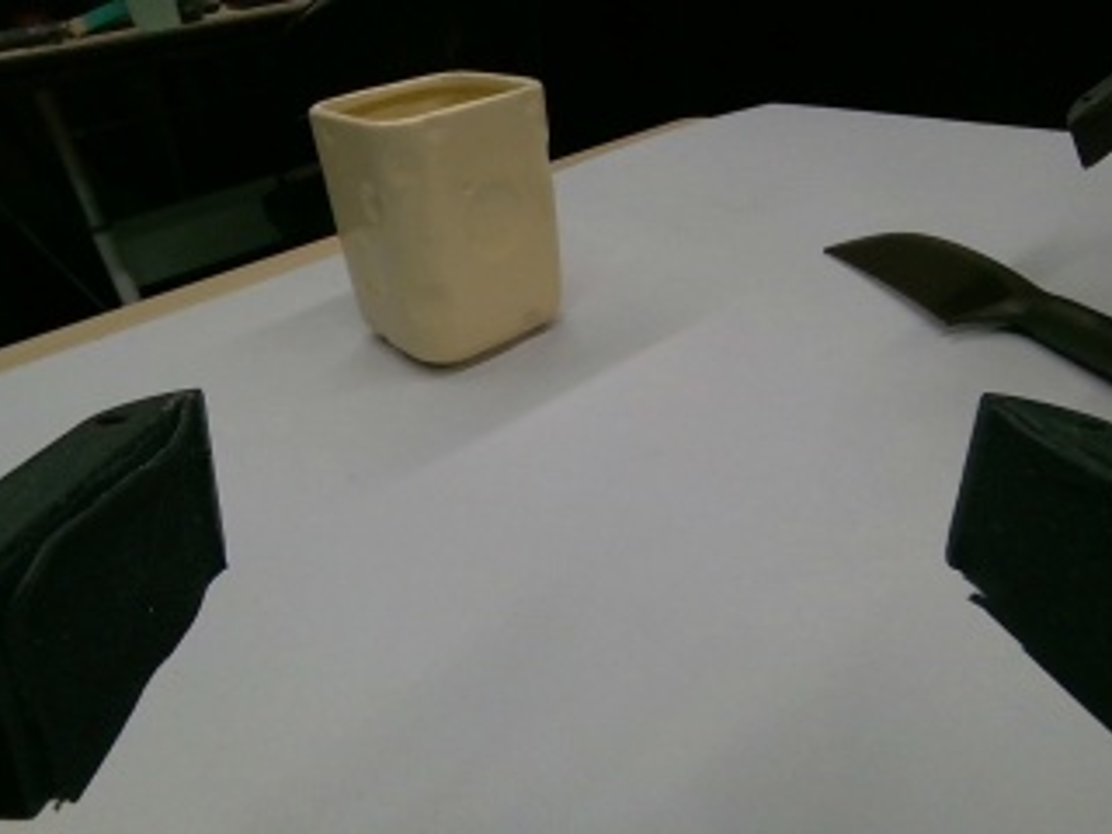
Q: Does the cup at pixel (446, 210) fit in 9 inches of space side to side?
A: yep
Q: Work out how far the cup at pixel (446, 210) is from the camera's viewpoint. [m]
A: 0.302 metres
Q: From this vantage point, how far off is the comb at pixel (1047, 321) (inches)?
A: 11.8 inches
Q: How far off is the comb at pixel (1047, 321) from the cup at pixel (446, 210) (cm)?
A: 24.5 centimetres
